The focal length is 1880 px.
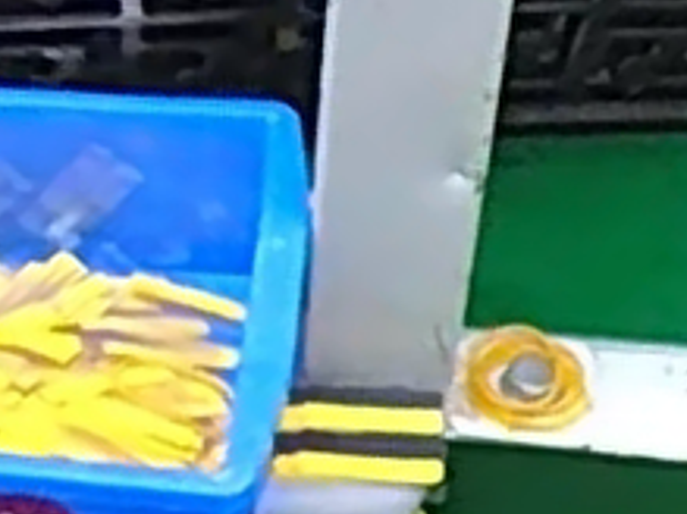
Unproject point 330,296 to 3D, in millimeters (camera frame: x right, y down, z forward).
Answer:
(-3, 10, 471)

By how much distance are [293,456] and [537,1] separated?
16.9 centimetres

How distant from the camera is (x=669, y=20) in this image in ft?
1.88

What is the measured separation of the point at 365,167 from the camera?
446 mm

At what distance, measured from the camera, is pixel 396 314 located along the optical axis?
0.47 metres

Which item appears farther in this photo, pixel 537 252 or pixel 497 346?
pixel 537 252

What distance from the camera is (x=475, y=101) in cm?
43.4

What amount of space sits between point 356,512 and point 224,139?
108 millimetres

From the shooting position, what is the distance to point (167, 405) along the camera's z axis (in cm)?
49.2

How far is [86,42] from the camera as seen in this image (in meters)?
0.56

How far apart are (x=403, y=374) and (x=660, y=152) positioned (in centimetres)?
17.2

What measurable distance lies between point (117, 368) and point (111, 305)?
0.083ft

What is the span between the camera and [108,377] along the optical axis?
0.49 metres

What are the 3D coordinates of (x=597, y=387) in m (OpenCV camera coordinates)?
(0.070, 0.036, 0.522)

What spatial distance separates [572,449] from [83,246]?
0.15 meters

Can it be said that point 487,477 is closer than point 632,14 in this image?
Yes

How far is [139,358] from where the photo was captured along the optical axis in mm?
497

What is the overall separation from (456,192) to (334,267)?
0.120 feet

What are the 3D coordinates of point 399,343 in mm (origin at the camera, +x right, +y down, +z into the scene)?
(14, 22, 481)

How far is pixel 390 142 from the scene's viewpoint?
1.446 ft
